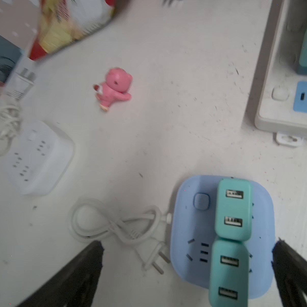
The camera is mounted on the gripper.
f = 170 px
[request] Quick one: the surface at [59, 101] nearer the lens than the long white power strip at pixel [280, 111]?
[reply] No.
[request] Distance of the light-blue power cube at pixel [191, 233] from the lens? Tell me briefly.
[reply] The camera is separated from the light-blue power cube at pixel [191, 233] by 17.1 centimeters.
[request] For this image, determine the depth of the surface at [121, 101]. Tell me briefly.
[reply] The surface at [121, 101] has a depth from the camera of 29.7 centimeters.
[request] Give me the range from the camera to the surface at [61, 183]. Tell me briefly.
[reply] The surface at [61, 183] is at a depth of 30.9 centimeters.
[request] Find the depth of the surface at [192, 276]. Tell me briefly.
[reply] The distance between the lens and the surface at [192, 276] is 16.3 centimeters.
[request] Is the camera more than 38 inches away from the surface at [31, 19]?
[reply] No.
